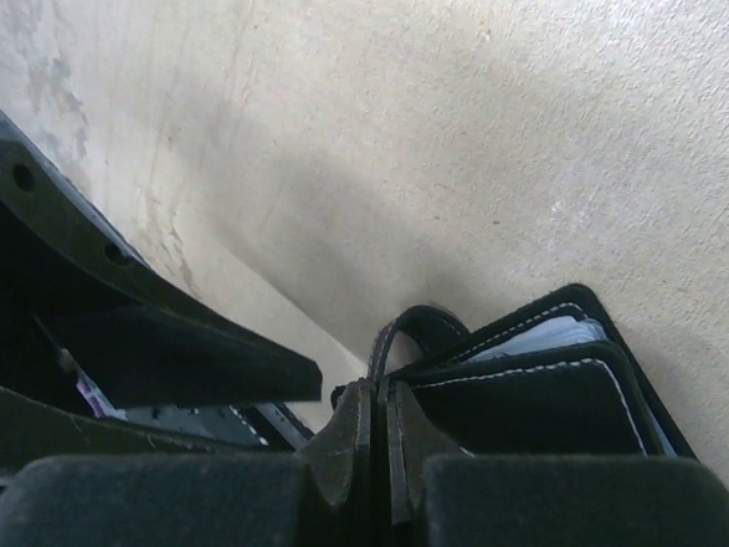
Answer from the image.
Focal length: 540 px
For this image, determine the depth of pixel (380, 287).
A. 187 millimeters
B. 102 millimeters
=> A.
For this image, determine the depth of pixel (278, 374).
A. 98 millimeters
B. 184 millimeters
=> B.
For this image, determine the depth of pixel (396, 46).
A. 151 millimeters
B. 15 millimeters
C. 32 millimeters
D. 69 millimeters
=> A.
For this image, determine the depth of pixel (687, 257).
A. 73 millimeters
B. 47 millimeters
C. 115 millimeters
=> C.
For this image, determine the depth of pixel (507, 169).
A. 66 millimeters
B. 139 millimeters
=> B.
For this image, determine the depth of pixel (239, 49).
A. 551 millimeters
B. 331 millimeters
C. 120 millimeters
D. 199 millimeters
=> D.
